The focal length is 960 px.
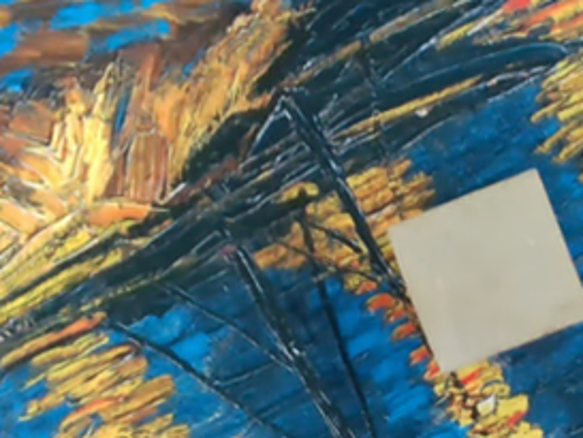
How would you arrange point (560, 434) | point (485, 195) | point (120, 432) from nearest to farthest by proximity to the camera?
1. point (485, 195)
2. point (560, 434)
3. point (120, 432)

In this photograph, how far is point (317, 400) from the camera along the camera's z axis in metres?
0.41

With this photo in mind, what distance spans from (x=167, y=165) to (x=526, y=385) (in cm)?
17.8

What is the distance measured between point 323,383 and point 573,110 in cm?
15.6

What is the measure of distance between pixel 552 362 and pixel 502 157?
8.9 centimetres

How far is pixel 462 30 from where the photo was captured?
15.85 inches

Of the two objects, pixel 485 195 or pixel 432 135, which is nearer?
pixel 485 195

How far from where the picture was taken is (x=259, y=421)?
1.352 feet

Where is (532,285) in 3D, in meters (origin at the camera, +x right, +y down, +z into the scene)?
(0.086, 0.024, 0.338)

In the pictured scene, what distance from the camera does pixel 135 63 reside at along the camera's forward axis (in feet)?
1.39

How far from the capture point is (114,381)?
1.388 feet

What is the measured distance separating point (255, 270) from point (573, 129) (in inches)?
5.77

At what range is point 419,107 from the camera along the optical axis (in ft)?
1.33

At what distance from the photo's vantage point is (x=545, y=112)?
1.302ft

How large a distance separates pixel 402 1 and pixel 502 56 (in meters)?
0.05

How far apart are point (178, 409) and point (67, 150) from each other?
119 mm

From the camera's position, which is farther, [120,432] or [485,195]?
[120,432]

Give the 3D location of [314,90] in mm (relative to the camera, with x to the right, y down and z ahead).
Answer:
(10, -54, 413)

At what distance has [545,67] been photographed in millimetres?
397

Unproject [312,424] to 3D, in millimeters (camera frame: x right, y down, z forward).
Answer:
(9, 87, 407)

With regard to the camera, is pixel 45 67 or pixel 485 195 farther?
pixel 45 67

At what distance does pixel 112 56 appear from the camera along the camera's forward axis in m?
0.43

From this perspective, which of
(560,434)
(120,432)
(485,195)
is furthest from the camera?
(120,432)
